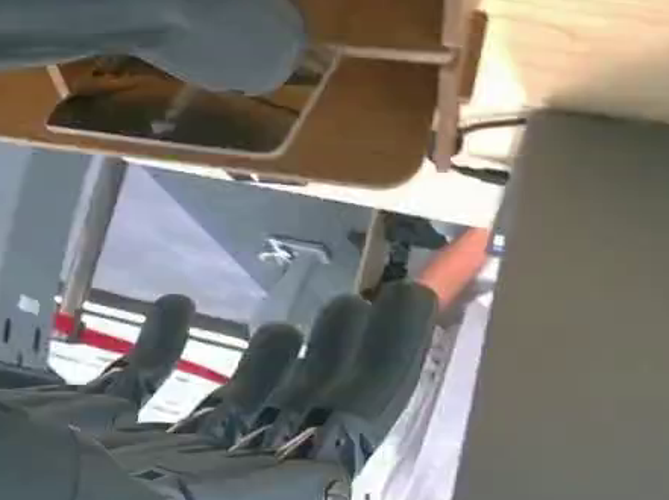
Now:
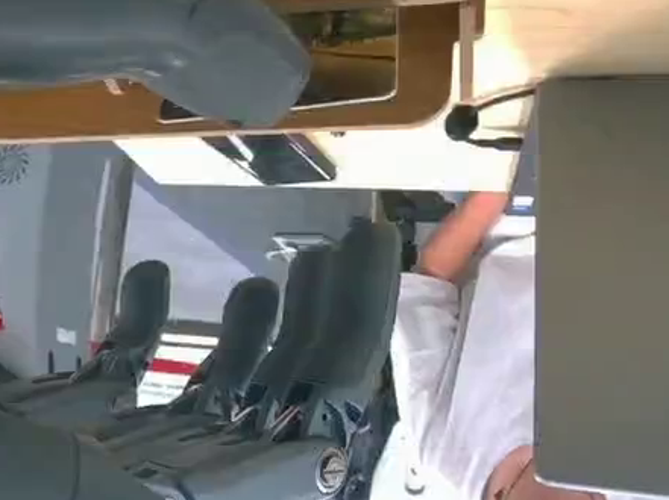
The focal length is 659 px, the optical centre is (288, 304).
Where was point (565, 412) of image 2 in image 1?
[492, 496]
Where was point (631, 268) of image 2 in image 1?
[598, 339]
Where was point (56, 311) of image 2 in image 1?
[23, 279]
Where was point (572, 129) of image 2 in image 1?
[560, 170]
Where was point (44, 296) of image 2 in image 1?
[12, 261]
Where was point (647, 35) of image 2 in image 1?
[658, 77]
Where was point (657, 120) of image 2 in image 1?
[656, 175]
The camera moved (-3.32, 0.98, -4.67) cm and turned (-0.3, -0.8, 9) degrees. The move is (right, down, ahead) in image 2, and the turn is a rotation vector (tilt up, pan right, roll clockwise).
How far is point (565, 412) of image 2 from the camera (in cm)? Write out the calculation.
In image 1: (492, 496)
Lens distortion: small
Without the rotation = (492, 496) rotated by (0.3, 0.8, -9) degrees = (529, 458)
Parallax in y = 458 − 412 = 46 px
Pixels from centre = 458 − 304 = 154 px
Depth = (focal length × move down − pixels from centre × move ahead) / parallax = (659 × 0.98 − 154 × (-4.67)) / 46 = (645.82 − (-719.18)) / 46 = 1365 / 46 = 29.7 cm
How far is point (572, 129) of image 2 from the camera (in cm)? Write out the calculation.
In image 1: (560, 170)
Lens distortion: small
Without the rotation = (560, 170) rotated by (0.3, 0.8, -9) degrees = (546, 124)
Parallax in x = 546 − 572 = -26 px
Pixels from centre = 546 − 288 = 258 px
Depth = (focal length × move right − pixels from centre × move ahead) / parallax = (659 × (-3.32) − 258 × (-4.67)) / (-26) = (-2187.88 − (-1204.86)) / (-26) = -983.02 / (-26) = 37.8 cm
